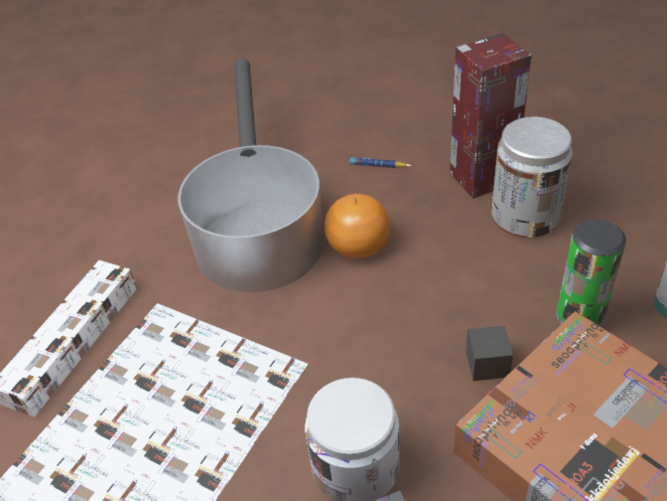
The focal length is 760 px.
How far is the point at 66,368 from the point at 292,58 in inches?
26.83

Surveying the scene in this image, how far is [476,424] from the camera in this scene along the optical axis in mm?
716

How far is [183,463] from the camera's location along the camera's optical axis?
2.527 feet

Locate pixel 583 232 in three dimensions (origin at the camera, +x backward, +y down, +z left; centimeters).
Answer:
(-77.2, -1.9, -25.5)

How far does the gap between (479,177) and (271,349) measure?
14.17 inches

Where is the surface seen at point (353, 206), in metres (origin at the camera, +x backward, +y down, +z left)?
(-0.914, -0.053, -0.025)

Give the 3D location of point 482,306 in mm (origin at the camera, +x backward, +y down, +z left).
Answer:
(-886, 66, -175)

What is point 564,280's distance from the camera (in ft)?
2.68

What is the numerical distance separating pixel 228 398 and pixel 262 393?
0.119 ft

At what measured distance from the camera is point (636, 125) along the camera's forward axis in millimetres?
1107

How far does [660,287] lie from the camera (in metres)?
0.85

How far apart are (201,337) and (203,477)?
0.18 m

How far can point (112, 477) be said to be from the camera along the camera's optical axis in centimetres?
76.5

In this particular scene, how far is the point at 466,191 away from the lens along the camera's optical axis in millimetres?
1027

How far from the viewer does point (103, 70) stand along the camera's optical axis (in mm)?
1319

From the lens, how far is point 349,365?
84.1 cm

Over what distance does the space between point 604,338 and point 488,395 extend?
0.467 ft

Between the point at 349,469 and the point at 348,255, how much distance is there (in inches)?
12.59
